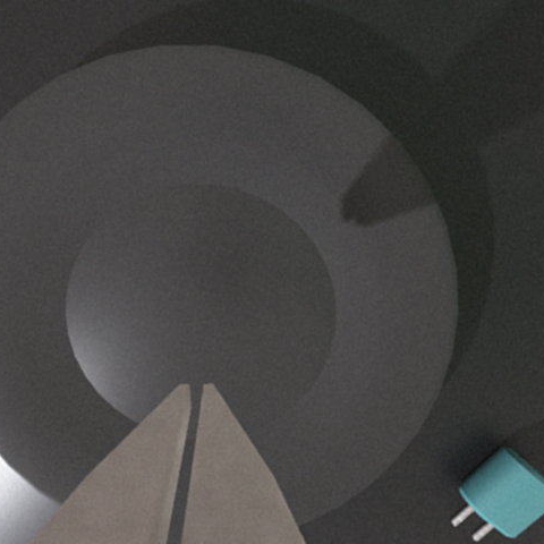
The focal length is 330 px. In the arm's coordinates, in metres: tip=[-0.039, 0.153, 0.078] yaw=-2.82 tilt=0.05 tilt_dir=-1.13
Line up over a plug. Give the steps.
Plug: pixel (506, 494)
Going straight down, the gripper lands at: (210, 328)
Offset right in the picture ≈ 0.165 m
Offset up in the picture ≈ -0.094 m
Picture right, in the arm's axes = (cos(yaw), sin(yaw)) = (cos(-2.82), sin(-2.82)) = (-0.949, -0.316)
Picture up, in the arm's axes = (-sin(yaw), cos(yaw)) = (0.316, -0.949)
Move = offset right · picture right + offset up · picture up = 0.165 · (-0.949, -0.316) + (-0.094) · (0.316, -0.949) = (-0.186, 0.037) m
Goal = tip + move = (-0.039, 0.153) + (-0.186, 0.037) = (-0.225, 0.190) m
Length of the move = √((-0.186)² + 0.037²) = 0.190 m
Lined up to begin with (within 0.02 m)? 0.190 ≥ 0.02, so no
